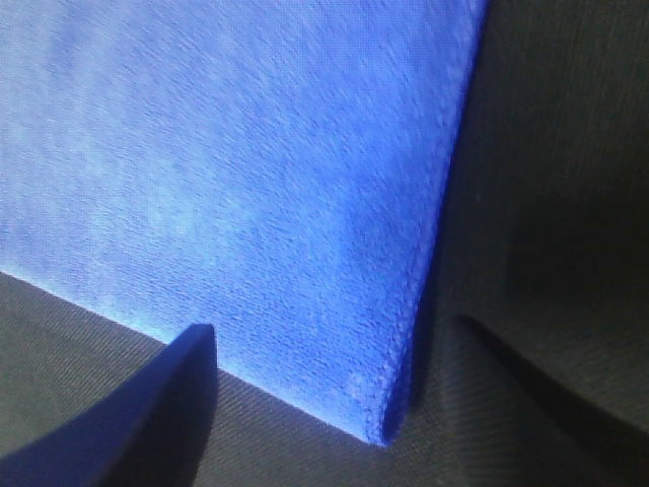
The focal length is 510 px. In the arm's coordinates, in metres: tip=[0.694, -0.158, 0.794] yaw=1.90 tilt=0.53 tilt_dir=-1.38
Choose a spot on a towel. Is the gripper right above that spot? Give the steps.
Towel: at (228, 164)
Spot straight below the gripper: (391, 294)
Offset right in the image ≈ -0.061 m
Offset up in the image ≈ 0.034 m
Image right, in the arm's axes = (cos(yaw), sin(yaw)) = (cos(1.90), sin(1.90)) = (-0.323, 0.946)
Image up, in the arm's axes = (-sin(yaw), cos(yaw)) = (-0.946, -0.323)
Move = offset right × image right + offset up × image up = -0.061 × (-0.323, 0.946) + 0.034 × (-0.946, -0.323) = (-0.012, -0.069) m
New position = tip + move = (0.694, -0.158) + (-0.012, -0.069) = (0.682, -0.227) m
Distance to move = √((-0.012)² + (-0.069)²) = 0.070 m
Lined up (within 0.02 m)? 0.070 ≥ 0.02, so no
